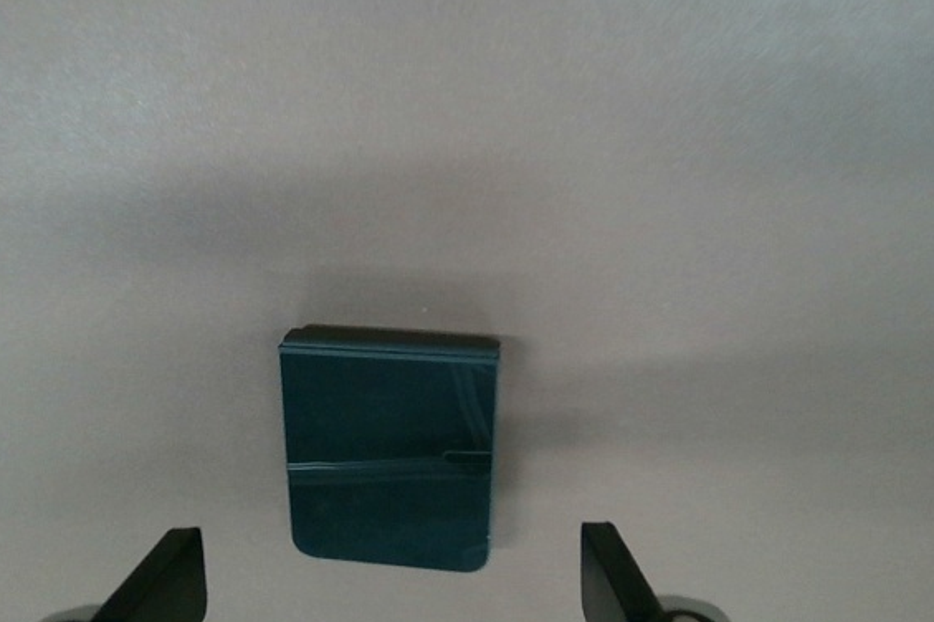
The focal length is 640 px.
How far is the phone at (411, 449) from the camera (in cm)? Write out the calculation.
Physical span: about 6.7 cm
Endpoints: (285, 443), (493, 453)
Span in pixels = sqrt((493 - 285)^2 + (453 - 443)^2) = 208 px
Depth = focal length * physical span / span in pixels = 640 * 6.7 / 208 = 20.6 cm
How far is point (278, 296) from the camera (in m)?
0.217
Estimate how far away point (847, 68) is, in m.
0.176
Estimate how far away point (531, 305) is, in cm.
20.7
